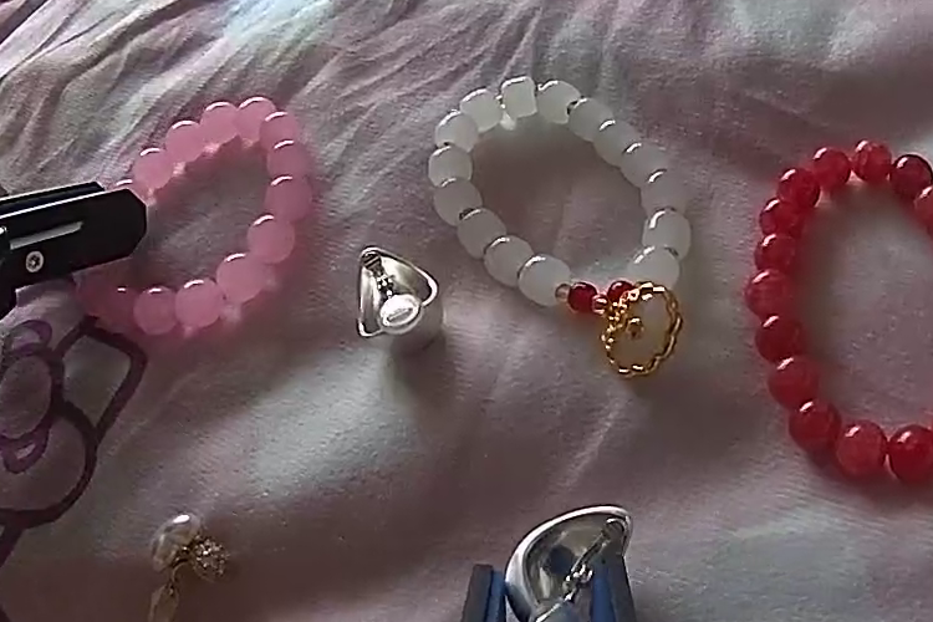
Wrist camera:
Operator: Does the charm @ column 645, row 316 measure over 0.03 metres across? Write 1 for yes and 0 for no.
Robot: 0
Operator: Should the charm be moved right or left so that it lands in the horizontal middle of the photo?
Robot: left
